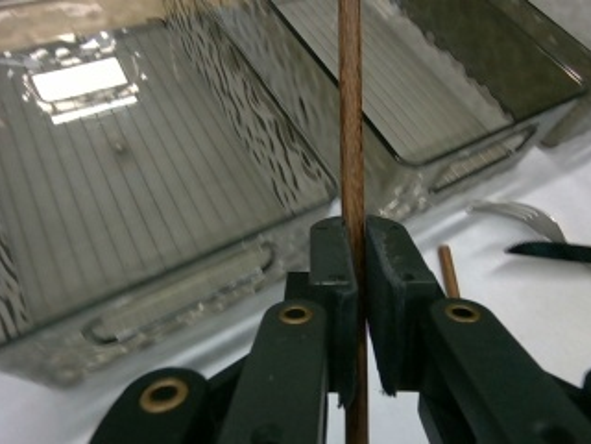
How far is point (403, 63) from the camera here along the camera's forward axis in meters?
0.351

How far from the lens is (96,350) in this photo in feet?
0.592

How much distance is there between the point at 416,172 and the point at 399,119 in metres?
0.131

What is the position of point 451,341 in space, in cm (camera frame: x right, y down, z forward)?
(2.5, 1.9, 6.2)

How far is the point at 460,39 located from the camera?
1.041 feet

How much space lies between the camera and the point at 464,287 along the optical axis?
247 millimetres

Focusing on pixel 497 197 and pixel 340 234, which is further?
pixel 497 197

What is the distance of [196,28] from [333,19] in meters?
0.151

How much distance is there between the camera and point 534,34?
279mm

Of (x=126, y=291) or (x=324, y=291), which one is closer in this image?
(x=324, y=291)

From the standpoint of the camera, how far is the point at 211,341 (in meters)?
0.219

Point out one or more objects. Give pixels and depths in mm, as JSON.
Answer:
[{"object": "chopstick", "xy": [351, 111], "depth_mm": 102}]

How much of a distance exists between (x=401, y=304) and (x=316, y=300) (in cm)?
1.6

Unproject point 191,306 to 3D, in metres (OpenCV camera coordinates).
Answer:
(-0.050, 0.040, 0.196)

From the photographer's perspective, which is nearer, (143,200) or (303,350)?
(303,350)

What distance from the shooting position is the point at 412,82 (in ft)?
1.111

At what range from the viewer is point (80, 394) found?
0.201 meters

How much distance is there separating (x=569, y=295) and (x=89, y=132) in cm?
34.0
